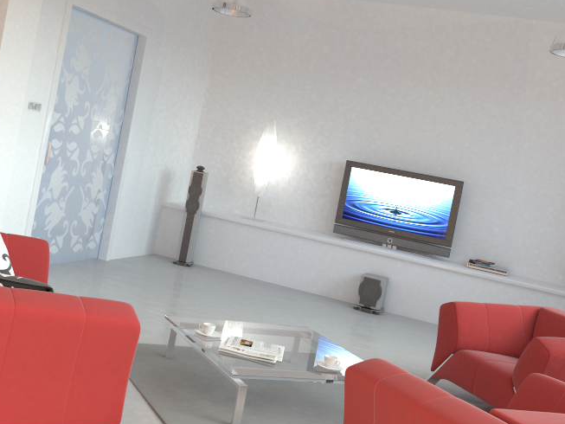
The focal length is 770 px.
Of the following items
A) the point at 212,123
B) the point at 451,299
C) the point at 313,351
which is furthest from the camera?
the point at 212,123

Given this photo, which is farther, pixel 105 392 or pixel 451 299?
pixel 451 299

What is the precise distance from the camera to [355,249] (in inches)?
342

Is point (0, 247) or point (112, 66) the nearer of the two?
point (0, 247)

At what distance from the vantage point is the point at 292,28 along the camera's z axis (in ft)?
31.2

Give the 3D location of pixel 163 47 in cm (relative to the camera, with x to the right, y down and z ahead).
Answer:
(-135, -187, 855)

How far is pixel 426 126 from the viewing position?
902 cm

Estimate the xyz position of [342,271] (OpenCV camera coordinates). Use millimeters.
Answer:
(669, 664, 8730)

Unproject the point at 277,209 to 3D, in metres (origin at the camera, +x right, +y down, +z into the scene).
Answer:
(-0.07, -0.03, 9.59)

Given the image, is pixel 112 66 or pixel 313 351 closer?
pixel 313 351

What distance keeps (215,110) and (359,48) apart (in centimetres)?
200

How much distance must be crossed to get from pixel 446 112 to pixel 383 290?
2239mm

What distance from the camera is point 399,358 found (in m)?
6.49

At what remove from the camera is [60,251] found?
7617 mm

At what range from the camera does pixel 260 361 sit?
14.6 feet

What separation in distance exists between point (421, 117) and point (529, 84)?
1240 millimetres

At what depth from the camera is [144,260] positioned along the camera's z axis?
29.0 ft

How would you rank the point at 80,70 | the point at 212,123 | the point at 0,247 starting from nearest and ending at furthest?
the point at 0,247 < the point at 80,70 < the point at 212,123

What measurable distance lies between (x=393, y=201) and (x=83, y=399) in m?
6.01

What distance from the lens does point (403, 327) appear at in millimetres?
7877

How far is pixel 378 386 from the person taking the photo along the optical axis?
3135 mm

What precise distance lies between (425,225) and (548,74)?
2.16m

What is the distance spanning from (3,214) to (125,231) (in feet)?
8.22
